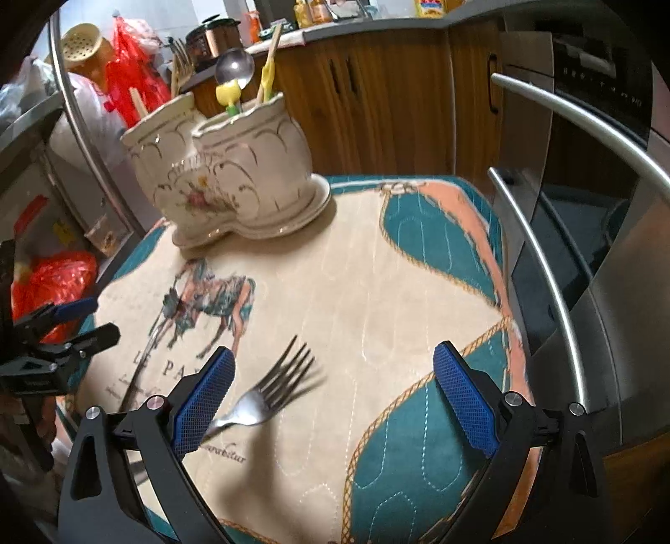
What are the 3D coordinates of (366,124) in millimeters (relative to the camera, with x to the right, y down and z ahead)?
(122, -603, 893)

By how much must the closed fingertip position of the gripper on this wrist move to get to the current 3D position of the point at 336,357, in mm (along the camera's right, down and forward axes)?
(0, 9, 14)

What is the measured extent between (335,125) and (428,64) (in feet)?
1.485

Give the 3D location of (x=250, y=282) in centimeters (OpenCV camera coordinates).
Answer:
(-6.8, 0.4, 20.0)

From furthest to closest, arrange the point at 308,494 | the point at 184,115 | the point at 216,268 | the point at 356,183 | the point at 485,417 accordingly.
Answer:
1. the point at 356,183
2. the point at 216,268
3. the point at 184,115
4. the point at 308,494
5. the point at 485,417

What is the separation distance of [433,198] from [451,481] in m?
0.222

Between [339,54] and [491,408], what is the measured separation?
104.6 cm

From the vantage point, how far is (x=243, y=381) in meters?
0.144

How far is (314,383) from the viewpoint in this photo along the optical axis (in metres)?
0.134

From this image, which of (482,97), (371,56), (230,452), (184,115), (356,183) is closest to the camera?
(230,452)

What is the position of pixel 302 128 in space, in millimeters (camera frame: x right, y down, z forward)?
(-134, -616, 937)

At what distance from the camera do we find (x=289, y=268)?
7.91 inches

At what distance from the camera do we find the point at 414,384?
12.1 centimetres

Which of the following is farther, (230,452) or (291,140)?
(291,140)

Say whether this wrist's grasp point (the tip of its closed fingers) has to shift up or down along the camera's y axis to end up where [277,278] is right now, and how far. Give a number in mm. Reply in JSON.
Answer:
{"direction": "up", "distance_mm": 35}

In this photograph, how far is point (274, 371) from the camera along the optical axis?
0.473 feet

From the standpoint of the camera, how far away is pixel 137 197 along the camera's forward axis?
0.766m

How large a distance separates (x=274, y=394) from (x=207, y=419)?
2.37 inches

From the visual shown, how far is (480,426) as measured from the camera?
6.4 cm

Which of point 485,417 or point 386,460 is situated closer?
point 485,417

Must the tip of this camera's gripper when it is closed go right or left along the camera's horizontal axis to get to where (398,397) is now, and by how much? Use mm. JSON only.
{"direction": "right", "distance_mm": 31}

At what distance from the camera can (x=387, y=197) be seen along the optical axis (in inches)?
9.17

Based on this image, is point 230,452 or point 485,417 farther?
point 230,452

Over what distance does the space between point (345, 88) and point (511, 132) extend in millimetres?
672

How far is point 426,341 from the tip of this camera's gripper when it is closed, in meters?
0.051

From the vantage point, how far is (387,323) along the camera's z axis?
15.0 cm

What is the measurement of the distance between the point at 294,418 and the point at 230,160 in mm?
170
